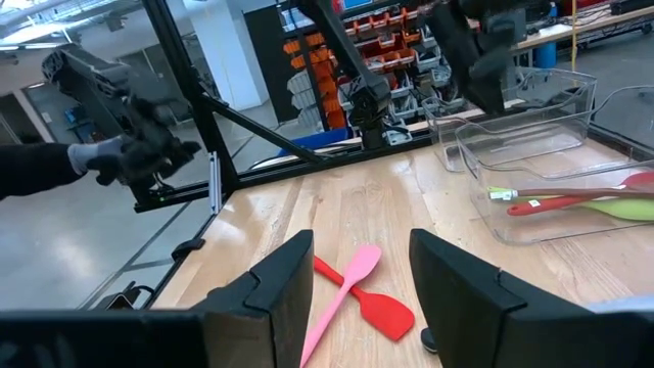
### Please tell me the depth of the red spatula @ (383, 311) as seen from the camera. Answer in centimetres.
Approx. 35.1 centimetres

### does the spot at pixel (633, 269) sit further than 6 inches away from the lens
Yes

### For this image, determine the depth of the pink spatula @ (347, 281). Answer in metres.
Approx. 0.394 metres

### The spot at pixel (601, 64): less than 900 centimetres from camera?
Yes

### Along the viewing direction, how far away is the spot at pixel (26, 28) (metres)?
Approx. 4.598 metres

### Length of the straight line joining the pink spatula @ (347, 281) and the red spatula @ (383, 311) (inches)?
Approx. 2.3 inches

